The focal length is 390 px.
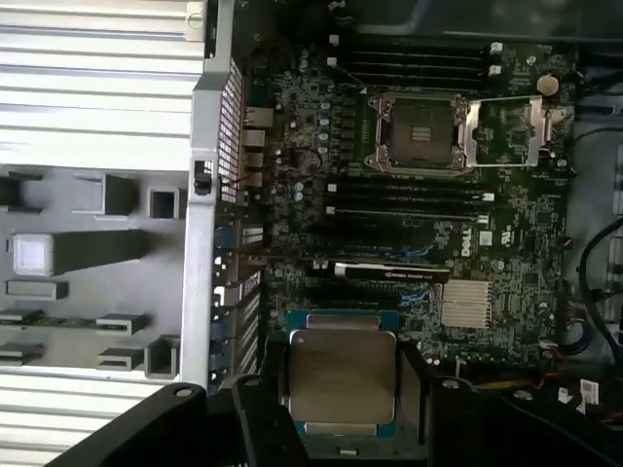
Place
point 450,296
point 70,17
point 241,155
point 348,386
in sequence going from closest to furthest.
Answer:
point 348,386
point 241,155
point 450,296
point 70,17

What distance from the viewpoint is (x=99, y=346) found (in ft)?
1.303

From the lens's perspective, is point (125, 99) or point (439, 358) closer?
point (439, 358)

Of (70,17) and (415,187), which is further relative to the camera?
(70,17)

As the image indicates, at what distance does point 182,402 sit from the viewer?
0.320 ft

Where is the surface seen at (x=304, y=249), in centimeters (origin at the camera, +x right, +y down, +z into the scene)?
(-0.8, 1.1, 37.1)

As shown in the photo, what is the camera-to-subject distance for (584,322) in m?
0.360

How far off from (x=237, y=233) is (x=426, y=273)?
14.8 centimetres

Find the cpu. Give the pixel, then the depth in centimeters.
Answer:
[341, 374], 15.5 centimeters

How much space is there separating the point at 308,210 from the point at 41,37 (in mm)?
332

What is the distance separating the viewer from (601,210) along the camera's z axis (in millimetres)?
377

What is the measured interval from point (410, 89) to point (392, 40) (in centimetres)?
4.9

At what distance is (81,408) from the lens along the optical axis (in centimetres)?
41.2

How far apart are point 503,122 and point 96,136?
1.332ft

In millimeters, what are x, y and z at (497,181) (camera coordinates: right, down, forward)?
(176, -54, 363)

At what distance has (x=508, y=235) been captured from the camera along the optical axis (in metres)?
0.365

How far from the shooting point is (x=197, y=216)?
0.221 metres

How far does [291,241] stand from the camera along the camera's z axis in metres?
0.371
